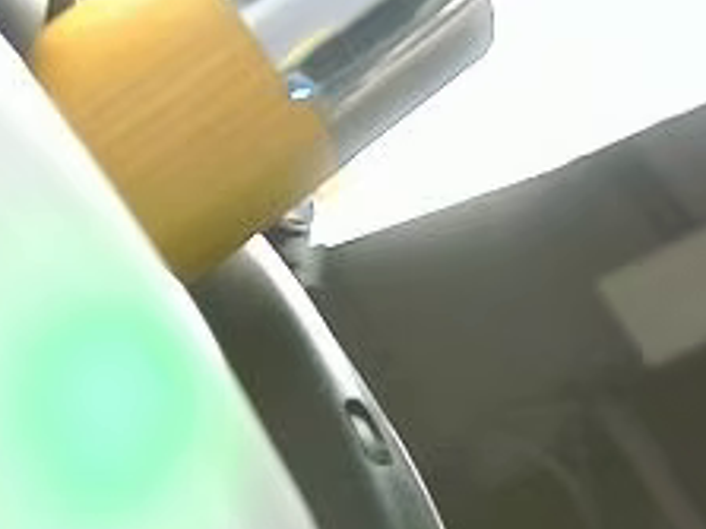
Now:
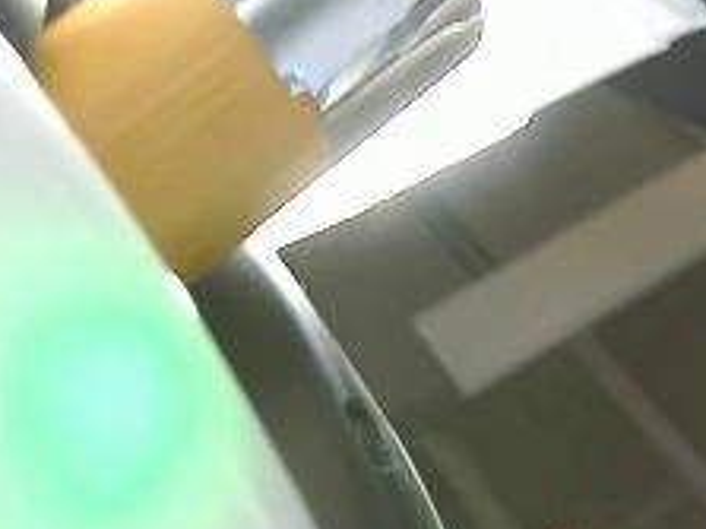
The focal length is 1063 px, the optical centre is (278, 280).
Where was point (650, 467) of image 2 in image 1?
out of view
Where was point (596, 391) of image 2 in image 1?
out of view
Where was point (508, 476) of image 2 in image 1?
[693, 457]
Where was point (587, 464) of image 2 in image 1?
out of view
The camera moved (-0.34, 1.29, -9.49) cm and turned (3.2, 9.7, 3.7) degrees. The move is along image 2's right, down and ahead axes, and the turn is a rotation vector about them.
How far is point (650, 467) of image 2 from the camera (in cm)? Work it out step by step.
Same point in image 1: out of view, so can't triangulate
Depth by eye ≈ 248.4 cm
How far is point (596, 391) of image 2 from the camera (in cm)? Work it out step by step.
Same point in image 1: out of view, so can't triangulate
Depth by eye ≈ 260.3 cm
